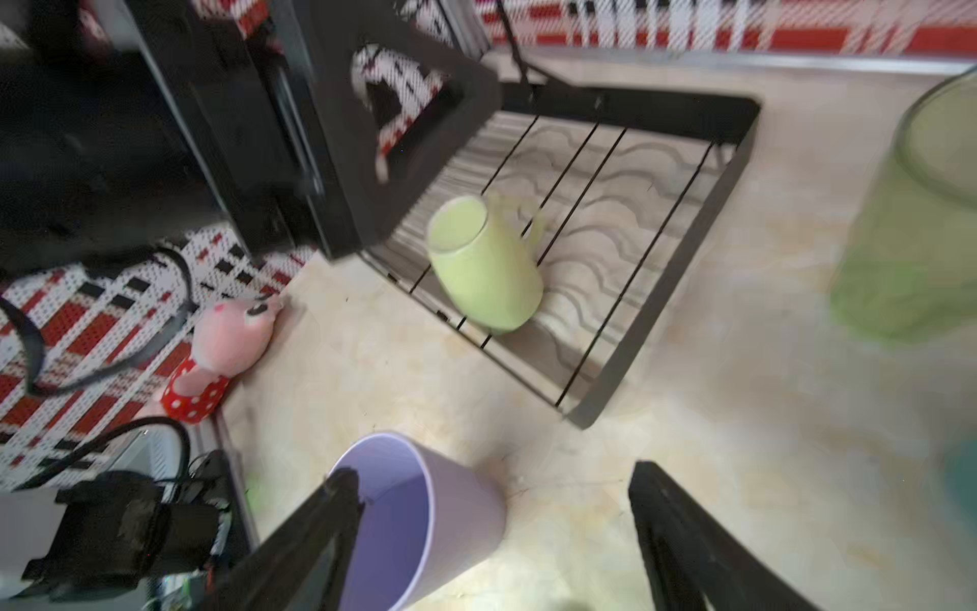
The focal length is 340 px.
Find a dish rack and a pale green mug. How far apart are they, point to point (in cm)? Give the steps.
Dish rack: at (626, 164), depth ≈ 36.9 cm
Pale green mug: at (480, 255), depth ≈ 26.4 cm
Difference across the image ≈ 18.6 cm
Depth difference = 36.9 − 26.4 = 10.5 cm
Total distance = √(difference across the image² + depth difference²) = √(18.6² + 10.5²) = 21.4 cm
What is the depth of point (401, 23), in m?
0.104
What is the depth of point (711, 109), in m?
0.308
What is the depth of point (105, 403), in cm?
53.0
